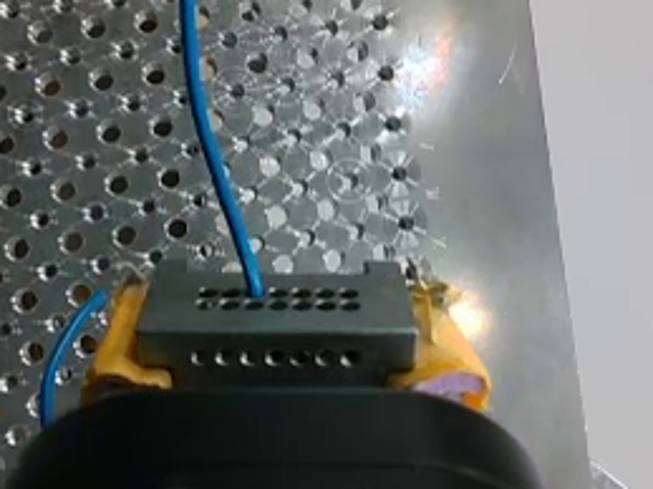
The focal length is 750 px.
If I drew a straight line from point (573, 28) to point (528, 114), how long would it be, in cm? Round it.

Roughly 4 centimeters.

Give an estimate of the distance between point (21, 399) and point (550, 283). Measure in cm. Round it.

Around 21 centimeters.

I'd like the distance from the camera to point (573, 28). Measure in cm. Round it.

It's 32 centimeters away.

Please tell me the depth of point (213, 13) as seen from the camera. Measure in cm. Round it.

Roughly 29 centimeters from the viewpoint.

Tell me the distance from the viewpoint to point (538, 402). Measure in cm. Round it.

Roughly 31 centimeters.

